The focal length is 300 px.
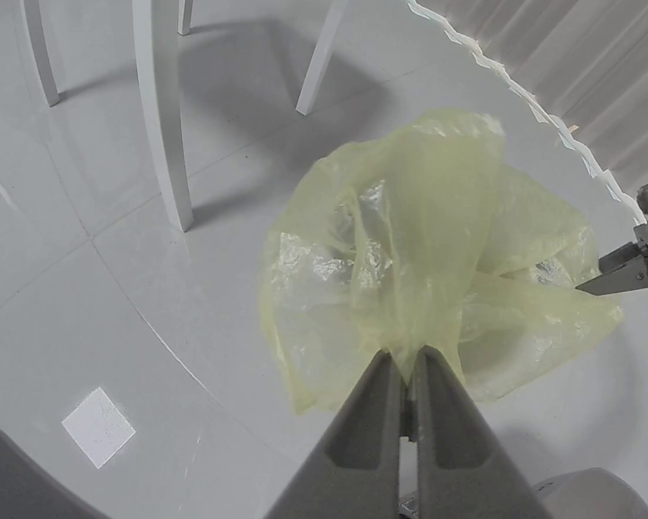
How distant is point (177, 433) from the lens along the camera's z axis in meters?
0.343

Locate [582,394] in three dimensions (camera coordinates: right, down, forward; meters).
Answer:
(0.535, 0.336, 0.502)

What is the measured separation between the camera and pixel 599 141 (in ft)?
2.984

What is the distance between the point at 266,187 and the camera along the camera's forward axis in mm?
503

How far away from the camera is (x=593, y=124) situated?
88.5 centimetres

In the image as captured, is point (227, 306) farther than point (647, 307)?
No

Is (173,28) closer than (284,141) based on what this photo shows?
Yes

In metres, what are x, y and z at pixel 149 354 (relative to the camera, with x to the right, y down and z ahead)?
(-0.218, 0.122, 0.368)

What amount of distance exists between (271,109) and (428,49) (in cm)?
77.1

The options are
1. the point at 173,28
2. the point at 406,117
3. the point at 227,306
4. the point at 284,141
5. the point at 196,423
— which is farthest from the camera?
the point at 406,117

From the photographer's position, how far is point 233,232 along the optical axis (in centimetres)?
45.9

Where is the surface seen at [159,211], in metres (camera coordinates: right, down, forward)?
(-0.247, -0.061, 0.437)

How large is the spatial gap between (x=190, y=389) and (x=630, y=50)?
5.377 ft

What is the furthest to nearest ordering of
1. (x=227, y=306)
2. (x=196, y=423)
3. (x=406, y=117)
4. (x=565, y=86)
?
(x=565, y=86) > (x=406, y=117) > (x=227, y=306) > (x=196, y=423)

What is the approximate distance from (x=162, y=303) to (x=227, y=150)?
0.883 ft

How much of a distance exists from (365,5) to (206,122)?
0.913 metres

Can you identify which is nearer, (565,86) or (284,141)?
(284,141)

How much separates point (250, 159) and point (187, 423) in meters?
0.401

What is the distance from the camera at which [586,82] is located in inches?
31.46

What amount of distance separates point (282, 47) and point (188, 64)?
0.246 metres

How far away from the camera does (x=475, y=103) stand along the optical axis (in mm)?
842

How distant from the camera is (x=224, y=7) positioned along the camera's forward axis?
661 millimetres

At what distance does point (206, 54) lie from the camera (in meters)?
0.576
